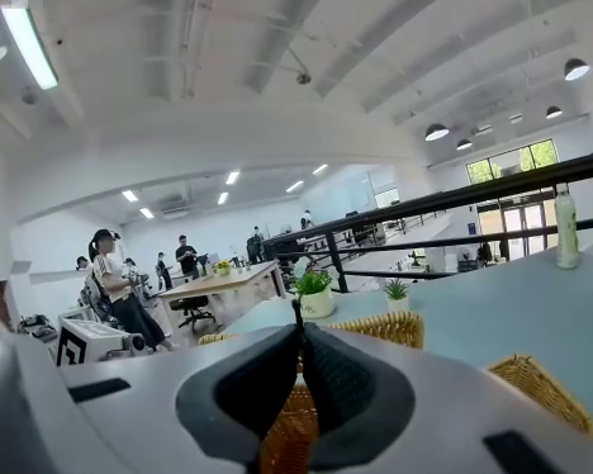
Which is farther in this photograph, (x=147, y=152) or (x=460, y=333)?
(x=147, y=152)

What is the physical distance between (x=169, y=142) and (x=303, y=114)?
2.437 metres

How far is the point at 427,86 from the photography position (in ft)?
10.258

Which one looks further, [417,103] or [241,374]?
[417,103]

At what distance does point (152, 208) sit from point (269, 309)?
609.1cm

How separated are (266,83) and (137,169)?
2.333 metres

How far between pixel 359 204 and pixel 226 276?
422.0 centimetres

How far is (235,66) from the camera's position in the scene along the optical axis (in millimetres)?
2179

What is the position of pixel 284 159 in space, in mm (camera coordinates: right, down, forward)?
(-206, -1296, 3037)

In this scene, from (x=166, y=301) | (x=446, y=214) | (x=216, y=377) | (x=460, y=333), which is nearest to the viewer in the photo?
(x=216, y=377)

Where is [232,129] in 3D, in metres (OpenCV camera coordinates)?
(-1.001, -1.651, 2.651)

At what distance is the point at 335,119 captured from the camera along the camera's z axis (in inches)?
145.35

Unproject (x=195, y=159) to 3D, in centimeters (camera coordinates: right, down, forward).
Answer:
(-140.9, -107.6, 238.5)

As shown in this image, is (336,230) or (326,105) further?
(326,105)

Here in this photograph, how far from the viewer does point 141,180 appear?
2.067 metres

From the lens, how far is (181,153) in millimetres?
2300

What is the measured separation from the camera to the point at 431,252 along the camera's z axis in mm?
6389

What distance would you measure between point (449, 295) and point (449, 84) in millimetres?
5472

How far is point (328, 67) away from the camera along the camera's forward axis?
274.2cm

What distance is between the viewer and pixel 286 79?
274.3 centimetres

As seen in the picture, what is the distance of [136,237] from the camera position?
475.0cm

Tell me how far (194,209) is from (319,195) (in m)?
3.885

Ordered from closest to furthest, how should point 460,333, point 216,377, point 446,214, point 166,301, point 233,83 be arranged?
point 216,377, point 460,333, point 166,301, point 233,83, point 446,214
